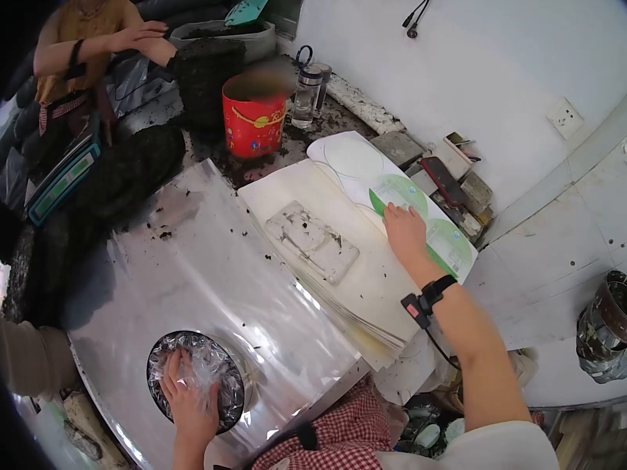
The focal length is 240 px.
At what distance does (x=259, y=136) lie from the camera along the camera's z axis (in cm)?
55.8

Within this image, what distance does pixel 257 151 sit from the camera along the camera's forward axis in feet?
1.967

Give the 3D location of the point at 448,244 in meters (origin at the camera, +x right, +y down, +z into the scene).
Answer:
(0.310, 0.022, 0.494)

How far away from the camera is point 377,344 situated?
0.410m

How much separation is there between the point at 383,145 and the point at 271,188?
0.356 meters

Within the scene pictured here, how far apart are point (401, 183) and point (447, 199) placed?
0.145 m

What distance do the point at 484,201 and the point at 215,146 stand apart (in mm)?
800

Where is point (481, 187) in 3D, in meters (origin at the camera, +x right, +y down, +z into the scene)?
(0.502, -0.148, 0.588)

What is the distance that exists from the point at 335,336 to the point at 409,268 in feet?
0.632

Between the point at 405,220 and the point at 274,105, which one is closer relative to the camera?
the point at 405,220

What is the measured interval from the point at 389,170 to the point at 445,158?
0.205 m

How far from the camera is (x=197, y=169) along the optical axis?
0.579 meters

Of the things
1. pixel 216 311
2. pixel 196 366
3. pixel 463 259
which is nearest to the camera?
pixel 196 366

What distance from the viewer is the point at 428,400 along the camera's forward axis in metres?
0.920

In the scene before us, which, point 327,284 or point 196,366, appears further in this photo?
point 327,284

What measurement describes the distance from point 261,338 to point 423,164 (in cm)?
58.6

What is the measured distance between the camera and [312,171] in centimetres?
60.9

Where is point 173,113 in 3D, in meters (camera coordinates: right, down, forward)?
(-0.523, -0.432, 0.681)

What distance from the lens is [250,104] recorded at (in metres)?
0.469

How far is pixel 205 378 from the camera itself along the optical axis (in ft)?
0.972

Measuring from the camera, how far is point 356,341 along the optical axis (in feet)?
1.423

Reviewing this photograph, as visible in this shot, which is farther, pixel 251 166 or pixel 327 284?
pixel 251 166

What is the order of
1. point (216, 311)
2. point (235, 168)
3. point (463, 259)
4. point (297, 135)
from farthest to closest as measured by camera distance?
point (297, 135) > point (235, 168) > point (463, 259) > point (216, 311)
